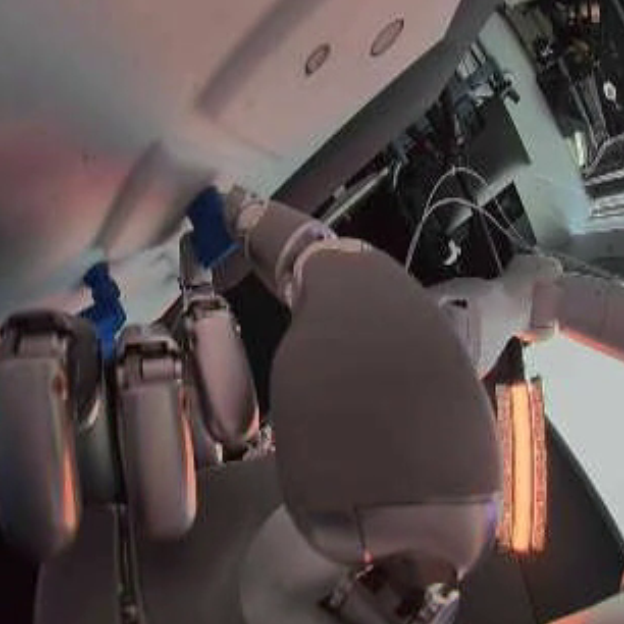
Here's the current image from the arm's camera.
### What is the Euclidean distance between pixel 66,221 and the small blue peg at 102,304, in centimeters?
Just about 5.0 cm.

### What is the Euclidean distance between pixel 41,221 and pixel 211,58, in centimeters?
Just about 6.6 cm.

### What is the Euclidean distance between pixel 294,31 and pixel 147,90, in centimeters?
Just about 4.8 cm.

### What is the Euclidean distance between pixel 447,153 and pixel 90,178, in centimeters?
Just about 71.5 cm.

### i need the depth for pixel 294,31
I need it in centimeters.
Estimated at 7.0 cm.

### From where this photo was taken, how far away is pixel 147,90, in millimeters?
Roughly 56 mm.

